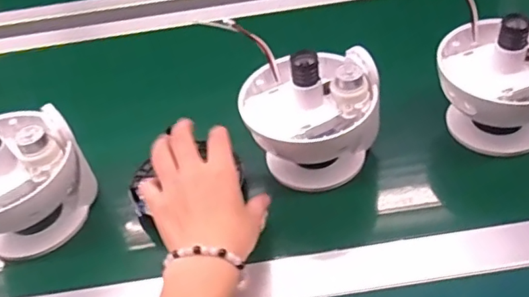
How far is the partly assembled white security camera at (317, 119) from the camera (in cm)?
47.4
